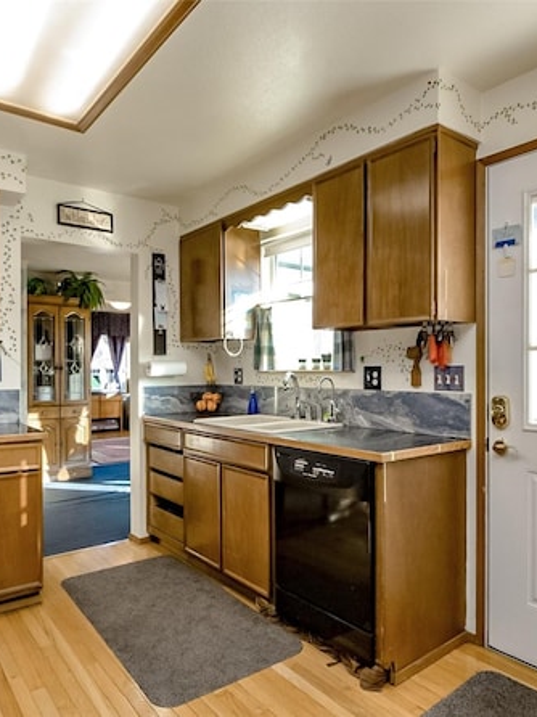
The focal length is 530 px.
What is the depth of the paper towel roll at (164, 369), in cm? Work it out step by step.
Opposite edges: (146, 369), (187, 369)
Real span ≈ 29.0 cm
Span in pixels = 187 − 146 = 41 px
Distance from the camera = focal length × real span ÷ span in pixels = 530 × 29.0 ÷ 41 = 374.9 cm
